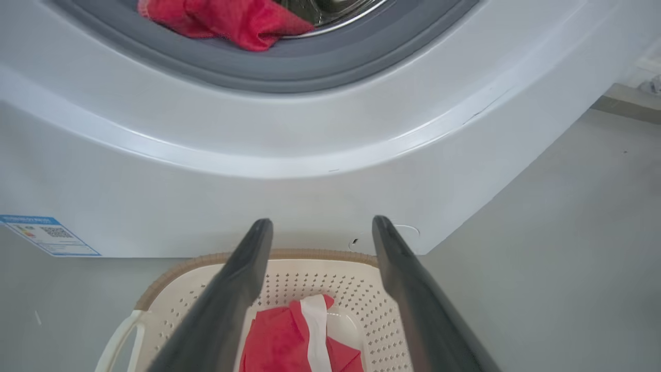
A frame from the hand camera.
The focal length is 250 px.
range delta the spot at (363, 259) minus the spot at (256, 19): 11.5 cm
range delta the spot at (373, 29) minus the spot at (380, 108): -5.2 cm
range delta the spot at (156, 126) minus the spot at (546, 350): -23.5 cm
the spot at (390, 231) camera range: 9.2 cm
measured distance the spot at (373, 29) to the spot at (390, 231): 15.3 cm
